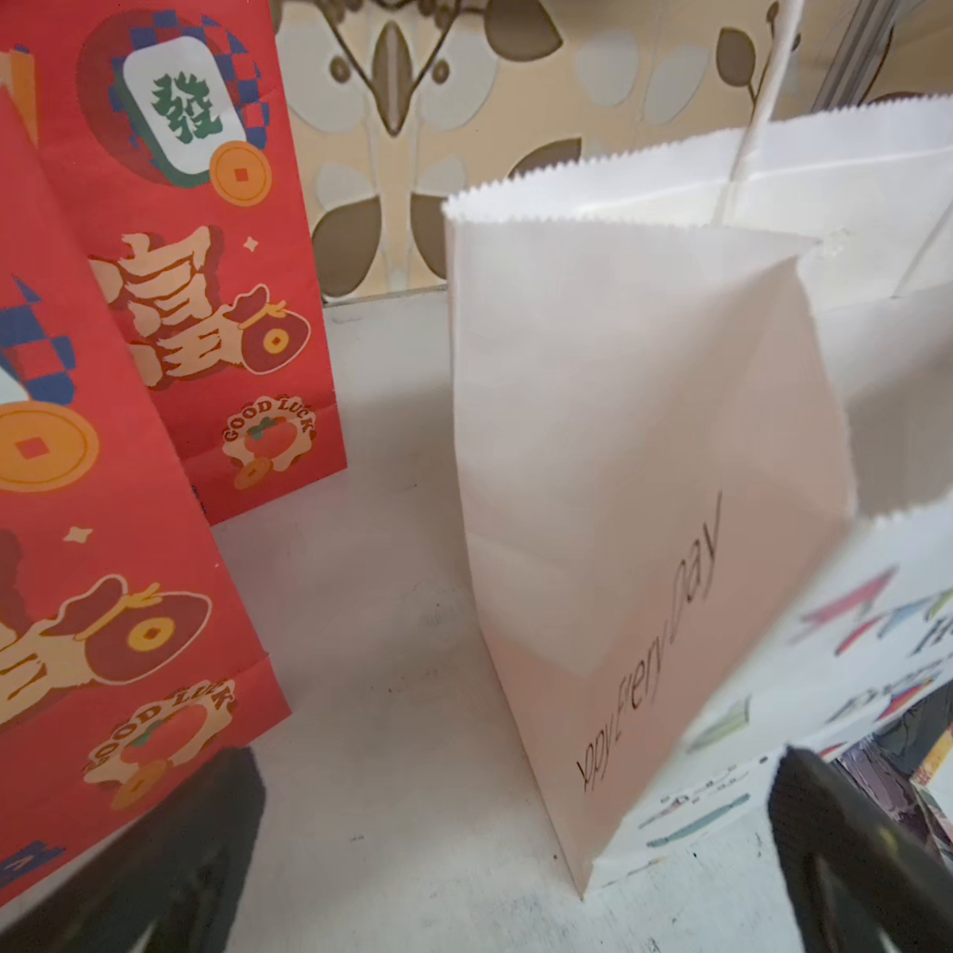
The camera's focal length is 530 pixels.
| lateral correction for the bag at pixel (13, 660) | left |
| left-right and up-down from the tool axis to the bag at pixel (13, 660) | 154 mm left and 32 mm down |
